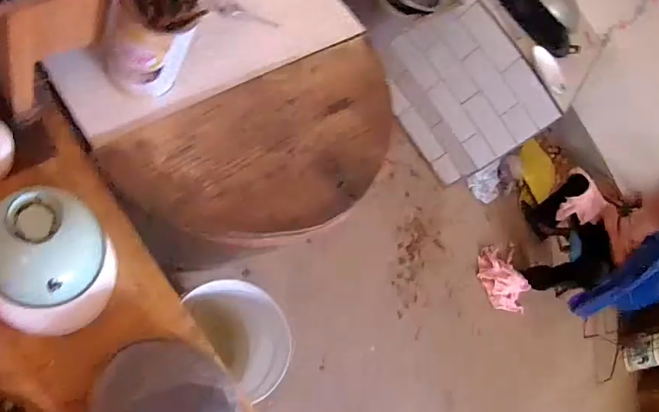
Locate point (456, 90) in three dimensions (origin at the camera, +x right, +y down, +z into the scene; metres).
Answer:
(0.475, -0.401, 1.626)

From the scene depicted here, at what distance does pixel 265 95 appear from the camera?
32.85 inches

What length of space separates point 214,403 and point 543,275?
1.890 meters

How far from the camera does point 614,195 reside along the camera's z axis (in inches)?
72.45

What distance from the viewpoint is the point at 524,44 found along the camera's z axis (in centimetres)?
142.2

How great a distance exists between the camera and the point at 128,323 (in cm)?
55.8

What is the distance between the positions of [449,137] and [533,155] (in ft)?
3.000

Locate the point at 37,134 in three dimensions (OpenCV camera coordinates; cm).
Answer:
(-42.0, -9.9, 57.9)

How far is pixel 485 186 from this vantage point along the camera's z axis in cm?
201.8

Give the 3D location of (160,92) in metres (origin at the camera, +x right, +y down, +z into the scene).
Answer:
(-0.264, -0.180, 0.689)

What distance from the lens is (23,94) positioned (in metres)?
0.532

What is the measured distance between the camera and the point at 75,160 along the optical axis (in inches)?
23.90

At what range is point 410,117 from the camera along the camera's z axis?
1.839m

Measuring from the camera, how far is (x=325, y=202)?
2.738ft
